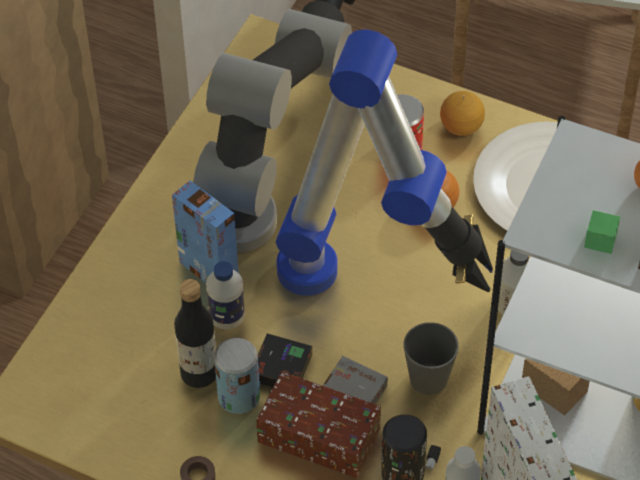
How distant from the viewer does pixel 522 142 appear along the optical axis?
3.285 m

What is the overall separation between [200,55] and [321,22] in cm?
89.6

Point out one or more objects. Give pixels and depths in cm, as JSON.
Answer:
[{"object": "bottle", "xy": [195, 338], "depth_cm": 289.1}]

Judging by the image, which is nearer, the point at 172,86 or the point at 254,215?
the point at 254,215

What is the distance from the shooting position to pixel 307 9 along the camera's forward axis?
3.289m

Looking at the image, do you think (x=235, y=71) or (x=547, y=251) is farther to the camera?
(x=235, y=71)

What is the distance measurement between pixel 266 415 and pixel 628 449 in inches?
21.97

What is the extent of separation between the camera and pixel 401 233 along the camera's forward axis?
125.28 inches

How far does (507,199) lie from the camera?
3.217 meters

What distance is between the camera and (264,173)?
3.059 m

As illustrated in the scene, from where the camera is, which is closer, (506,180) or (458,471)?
(458,471)

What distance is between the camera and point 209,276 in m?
3.017

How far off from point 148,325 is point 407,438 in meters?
0.513

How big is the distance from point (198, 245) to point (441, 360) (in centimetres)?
43.0

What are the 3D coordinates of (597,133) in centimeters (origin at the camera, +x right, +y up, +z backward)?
(39.0, 15.0, -267.3)

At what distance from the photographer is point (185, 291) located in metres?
2.831

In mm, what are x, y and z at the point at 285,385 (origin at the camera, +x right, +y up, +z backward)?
(-53, -224, -2924)

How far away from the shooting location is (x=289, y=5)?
4516 millimetres
